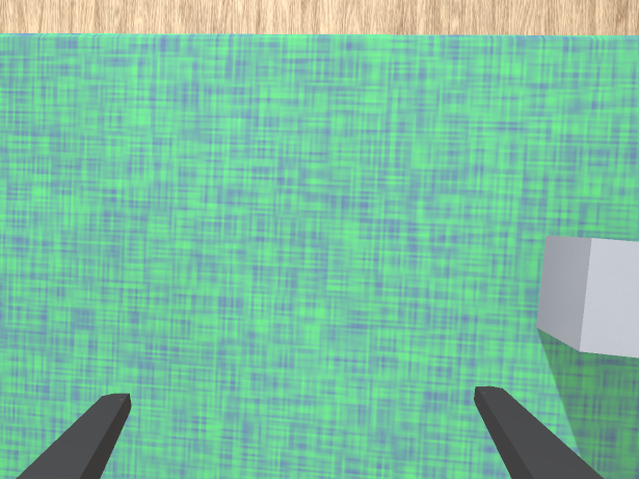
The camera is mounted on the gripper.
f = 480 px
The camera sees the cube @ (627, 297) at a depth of 12 cm.
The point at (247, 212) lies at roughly 15 cm from the camera.
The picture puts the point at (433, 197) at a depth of 15 cm.
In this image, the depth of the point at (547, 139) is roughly 14 cm.
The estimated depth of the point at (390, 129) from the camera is 15 cm.
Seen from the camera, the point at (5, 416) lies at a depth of 16 cm.
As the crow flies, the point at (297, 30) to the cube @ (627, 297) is 77 cm.
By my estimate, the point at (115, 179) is 15 cm from the camera.
